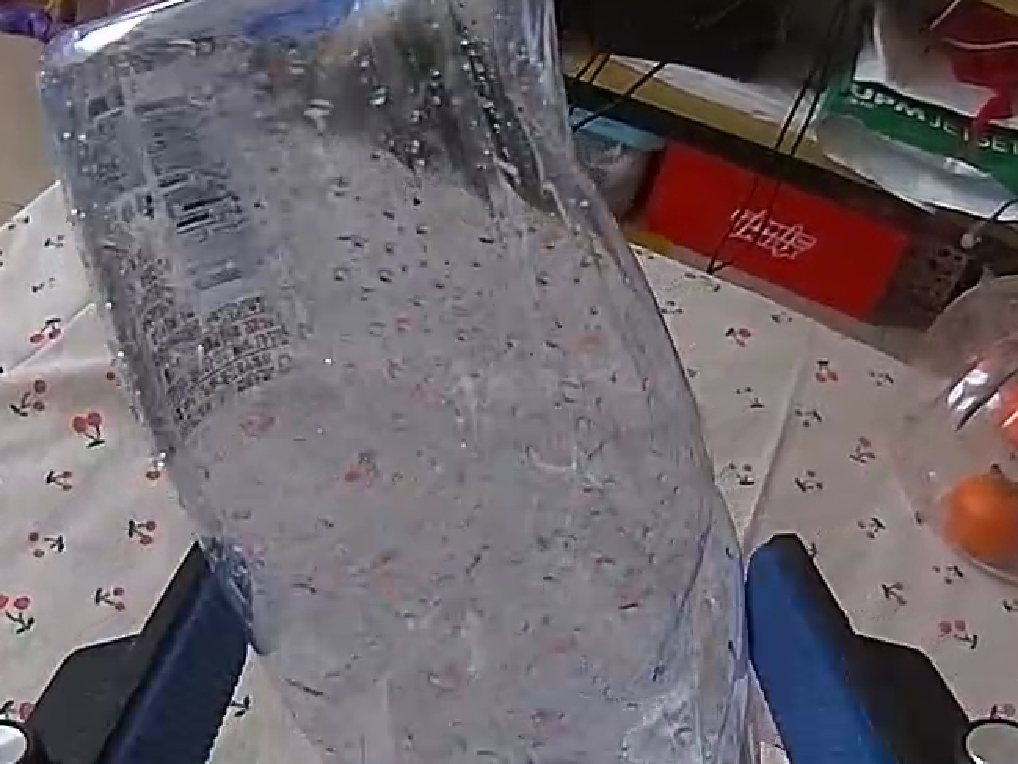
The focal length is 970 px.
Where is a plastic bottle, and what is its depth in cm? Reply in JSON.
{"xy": [400, 360], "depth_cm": 10.2}
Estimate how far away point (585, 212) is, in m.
0.11
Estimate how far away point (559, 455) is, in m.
0.11
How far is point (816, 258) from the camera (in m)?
0.99
